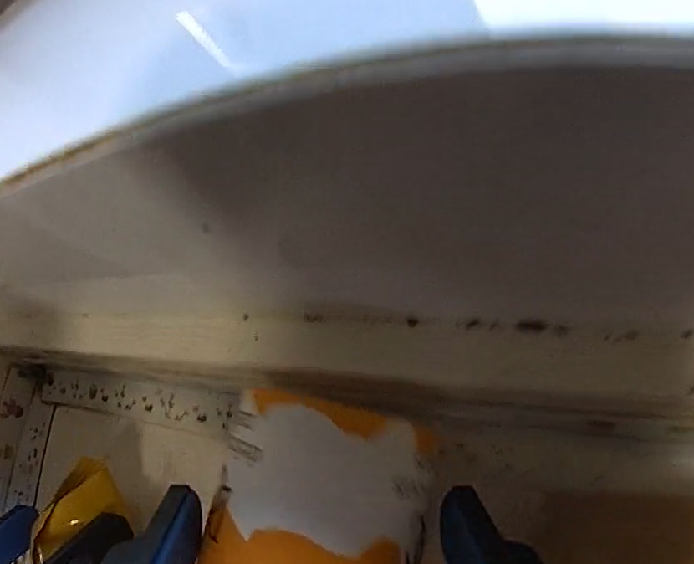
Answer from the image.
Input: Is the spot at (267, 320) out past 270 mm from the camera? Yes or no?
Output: no
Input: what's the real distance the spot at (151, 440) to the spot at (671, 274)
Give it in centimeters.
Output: 17.0 cm
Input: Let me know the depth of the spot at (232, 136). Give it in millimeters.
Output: 68 mm
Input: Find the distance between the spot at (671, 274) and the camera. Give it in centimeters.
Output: 7.4 cm
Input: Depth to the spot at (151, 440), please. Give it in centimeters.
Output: 17.1 cm
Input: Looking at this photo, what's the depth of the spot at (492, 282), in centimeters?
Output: 9.2 cm
